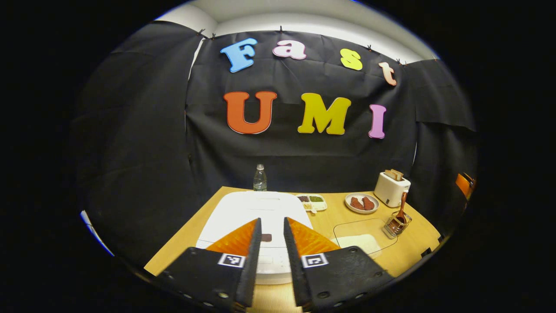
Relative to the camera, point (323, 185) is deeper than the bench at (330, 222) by 19.1 inches.
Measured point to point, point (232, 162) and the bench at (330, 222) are 27.9 inches apart.
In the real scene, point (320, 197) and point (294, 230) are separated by 26.2 inches, point to point.
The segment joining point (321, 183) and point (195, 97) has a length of 44.8 inches.
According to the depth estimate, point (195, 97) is 28.8 inches from the camera.
